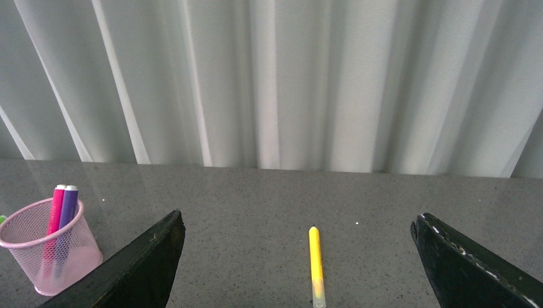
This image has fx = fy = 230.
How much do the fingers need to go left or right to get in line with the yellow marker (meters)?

My estimate is 0.057 m right.

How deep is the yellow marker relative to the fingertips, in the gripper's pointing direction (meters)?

About 0.115 m, forward only.

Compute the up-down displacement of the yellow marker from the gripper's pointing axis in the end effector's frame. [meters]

Should be 0.234 m down.

